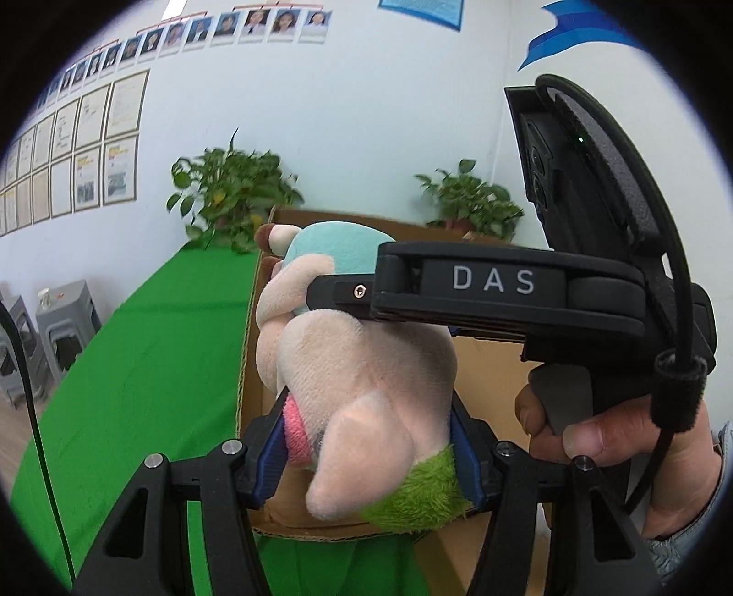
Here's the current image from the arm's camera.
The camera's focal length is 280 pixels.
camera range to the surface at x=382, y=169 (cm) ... 108.1
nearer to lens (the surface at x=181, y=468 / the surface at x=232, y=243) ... surface at x=181, y=468
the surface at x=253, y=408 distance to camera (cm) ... 18.1
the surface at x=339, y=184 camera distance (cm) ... 108.9
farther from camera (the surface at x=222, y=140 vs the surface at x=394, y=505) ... surface at x=222, y=140
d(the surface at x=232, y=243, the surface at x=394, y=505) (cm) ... 85.0
